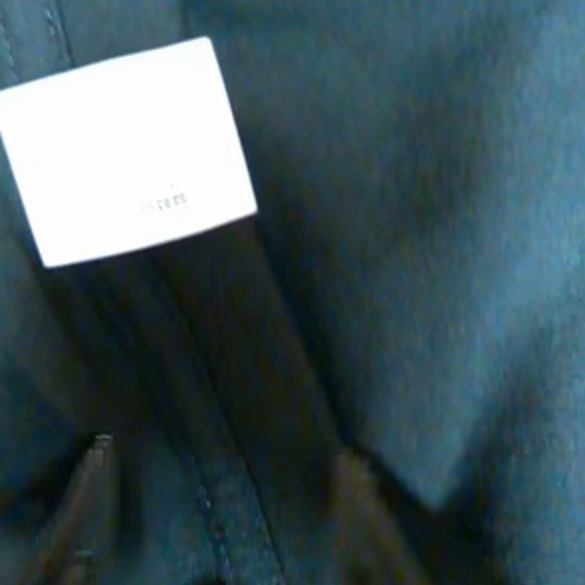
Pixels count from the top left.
check: width of the small white tag < 0.016 meters? Answer yes or no.
=> No
Tell me the distance from the viewpoint to the dark cloth. (Unit: metres)
=> About 0.096 meters
